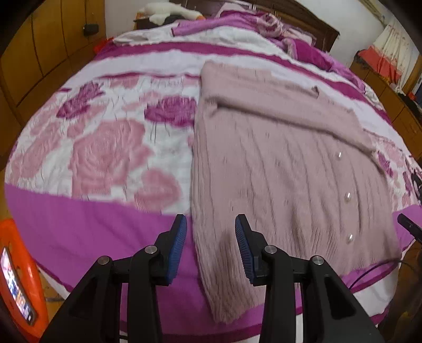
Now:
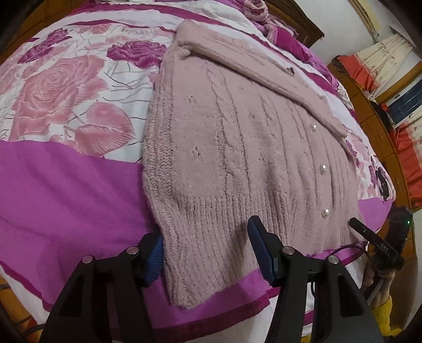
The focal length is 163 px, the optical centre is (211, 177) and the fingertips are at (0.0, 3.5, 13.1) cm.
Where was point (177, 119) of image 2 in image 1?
[214, 182]
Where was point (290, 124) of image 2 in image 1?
[315, 159]
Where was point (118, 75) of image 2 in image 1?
[160, 141]
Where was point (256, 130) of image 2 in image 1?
[281, 176]
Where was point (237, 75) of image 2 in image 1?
[263, 120]
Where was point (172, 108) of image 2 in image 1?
[210, 174]
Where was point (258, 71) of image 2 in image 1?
[282, 109]
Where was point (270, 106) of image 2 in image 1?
[295, 146]
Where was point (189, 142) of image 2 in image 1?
[225, 199]
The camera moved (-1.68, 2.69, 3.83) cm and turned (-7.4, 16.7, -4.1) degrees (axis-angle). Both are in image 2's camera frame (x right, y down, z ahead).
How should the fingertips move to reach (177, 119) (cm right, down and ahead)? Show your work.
Match in image 1: (214, 182)
Lens distortion: small
Without the rotation = (214, 182) rotated by (7.4, -16.7, 4.1) degrees = (166, 159)
Disparity in y = 159 − 119 = 40 px
Pixels from centre = 159 − 177 = -18 px
Depth = (focal length × move down − pixels from centre × move ahead) / disparity = (163 × 2.69 − (-18) × 3.83) / 40 = (438.47 − (-68.94)) / 40 = 507.41 / 40 = 12.7 cm
Right of the camera ≈ -2.8 cm
Down from the camera ≈ -4.7 cm
Offset = (right, down, depth) − fingertips = (-2.8, -4.7, 12.7) − (0.0, 3.5, 13.1) = (-2.8, -8.2, -0.4) cm
Would closing now pinch that exact spot? no
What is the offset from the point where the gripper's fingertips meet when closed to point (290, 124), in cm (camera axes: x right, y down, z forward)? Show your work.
Match in image 1: (315, 159)
Lens distortion: too large to triangulate
Depth by eye ≈ 19.3 cm
Right of the camera ≈ 10.8 cm
Down from the camera ≈ -7.1 cm
Offset = (right, down, depth) − fingertips = (10.8, -7.1, 19.3) − (0.0, 3.5, 13.1) = (10.8, -10.6, 6.2) cm
Would closing now pinch that exact spot? no
